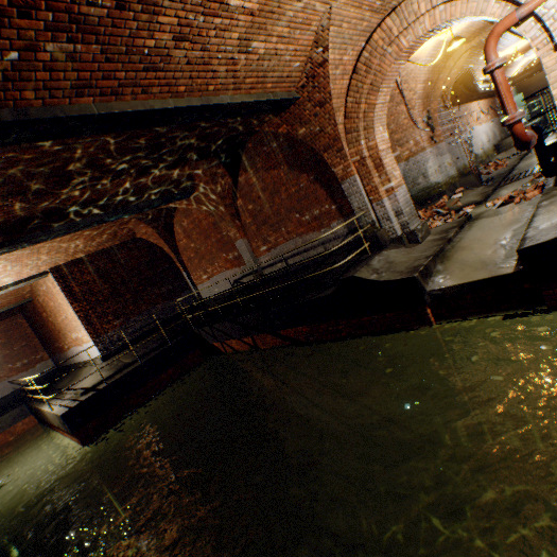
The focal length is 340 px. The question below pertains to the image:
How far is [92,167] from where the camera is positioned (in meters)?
7.20

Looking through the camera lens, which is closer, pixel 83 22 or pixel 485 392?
pixel 83 22

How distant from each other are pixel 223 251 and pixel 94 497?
11.2 metres

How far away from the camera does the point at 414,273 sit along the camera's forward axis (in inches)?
265

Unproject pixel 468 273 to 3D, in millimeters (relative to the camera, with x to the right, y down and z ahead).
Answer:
(3543, -84, 6411)

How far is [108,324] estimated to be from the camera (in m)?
13.2

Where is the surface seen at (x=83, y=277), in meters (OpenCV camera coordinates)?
(-7.56, -0.02, 13.04)

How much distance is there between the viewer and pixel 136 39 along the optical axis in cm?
426

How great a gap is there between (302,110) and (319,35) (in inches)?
72.7

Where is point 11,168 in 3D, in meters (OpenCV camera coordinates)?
(-4.46, -1.83, 5.70)

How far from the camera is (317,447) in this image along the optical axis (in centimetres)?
1029

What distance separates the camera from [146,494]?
417 inches

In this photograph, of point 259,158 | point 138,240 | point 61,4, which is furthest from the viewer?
point 138,240

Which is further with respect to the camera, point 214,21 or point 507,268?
point 507,268

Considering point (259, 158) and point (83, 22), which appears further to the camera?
point (259, 158)

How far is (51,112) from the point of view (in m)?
4.25

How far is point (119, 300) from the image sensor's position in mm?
13703

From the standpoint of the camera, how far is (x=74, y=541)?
12140mm

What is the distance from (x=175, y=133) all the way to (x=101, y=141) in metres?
1.71

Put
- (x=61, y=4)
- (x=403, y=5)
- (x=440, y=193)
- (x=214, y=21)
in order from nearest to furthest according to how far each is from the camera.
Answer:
1. (x=61, y=4)
2. (x=214, y=21)
3. (x=403, y=5)
4. (x=440, y=193)

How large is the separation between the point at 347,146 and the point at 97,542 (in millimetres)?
14939

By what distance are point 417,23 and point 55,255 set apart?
40.6 feet

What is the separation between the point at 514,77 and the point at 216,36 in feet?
78.2
